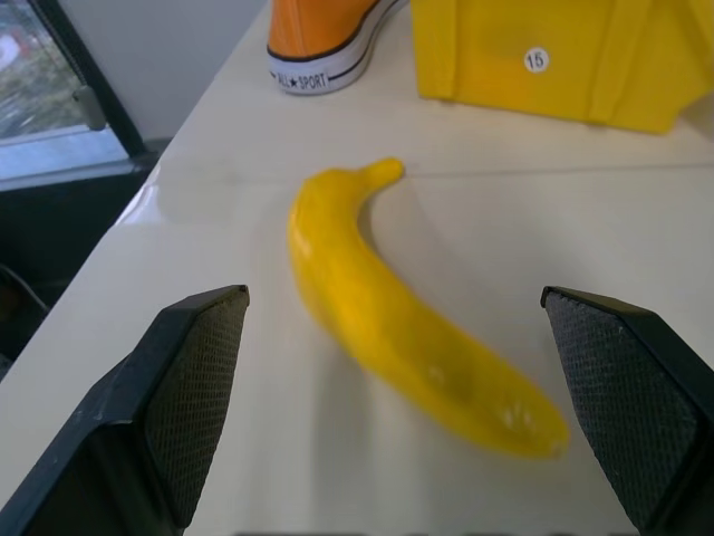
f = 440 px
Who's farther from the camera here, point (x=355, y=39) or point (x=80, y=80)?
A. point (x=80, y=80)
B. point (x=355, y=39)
A
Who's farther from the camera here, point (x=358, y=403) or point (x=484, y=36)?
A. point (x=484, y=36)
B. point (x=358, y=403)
A
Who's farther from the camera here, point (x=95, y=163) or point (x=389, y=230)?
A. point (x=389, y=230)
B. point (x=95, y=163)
B
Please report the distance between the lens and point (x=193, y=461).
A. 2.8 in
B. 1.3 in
A
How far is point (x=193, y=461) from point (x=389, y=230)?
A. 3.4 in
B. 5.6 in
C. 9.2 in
B
